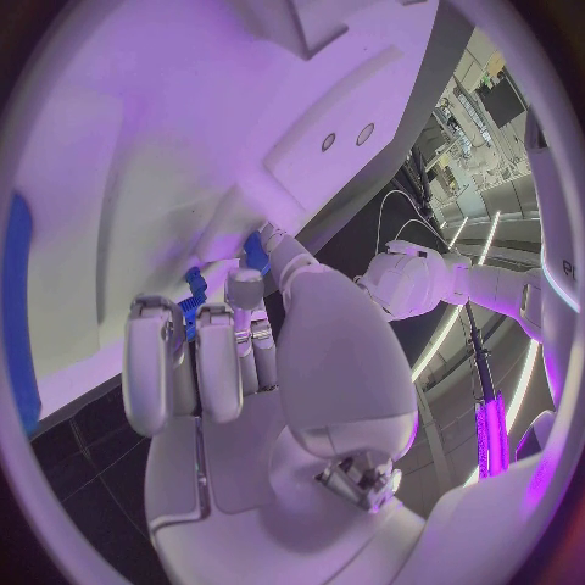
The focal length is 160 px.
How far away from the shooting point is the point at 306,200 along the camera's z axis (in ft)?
0.495

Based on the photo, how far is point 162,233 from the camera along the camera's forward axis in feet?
0.222

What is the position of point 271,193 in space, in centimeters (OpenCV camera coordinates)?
(-1.1, -5.7, 11.0)

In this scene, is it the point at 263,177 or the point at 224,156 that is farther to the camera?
the point at 263,177

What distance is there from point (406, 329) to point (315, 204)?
1.248 m

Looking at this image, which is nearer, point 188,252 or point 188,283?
point 188,252

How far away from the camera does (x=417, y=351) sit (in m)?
1.037

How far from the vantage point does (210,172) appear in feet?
0.208

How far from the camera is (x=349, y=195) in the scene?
0.877ft

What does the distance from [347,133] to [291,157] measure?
5.2 centimetres

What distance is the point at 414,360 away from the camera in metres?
1.032

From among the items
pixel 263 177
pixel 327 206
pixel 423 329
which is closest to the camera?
pixel 263 177

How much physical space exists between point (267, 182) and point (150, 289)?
99mm

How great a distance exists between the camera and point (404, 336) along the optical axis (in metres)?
1.027

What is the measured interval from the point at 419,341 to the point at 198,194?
1511 millimetres

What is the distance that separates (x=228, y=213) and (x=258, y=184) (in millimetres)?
24

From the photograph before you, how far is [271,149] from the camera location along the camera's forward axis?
0.257 ft

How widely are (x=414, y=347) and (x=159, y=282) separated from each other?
149.1 cm

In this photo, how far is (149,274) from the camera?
7.9 cm

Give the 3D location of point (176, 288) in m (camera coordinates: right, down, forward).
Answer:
(-0.090, -0.002, 0.116)

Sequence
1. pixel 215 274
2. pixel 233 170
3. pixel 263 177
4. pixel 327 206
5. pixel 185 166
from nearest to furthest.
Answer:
pixel 185 166 → pixel 233 170 → pixel 263 177 → pixel 215 274 → pixel 327 206

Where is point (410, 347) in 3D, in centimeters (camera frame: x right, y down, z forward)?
(95.2, 35.0, 103.2)

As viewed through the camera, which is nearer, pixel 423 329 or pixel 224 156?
pixel 224 156
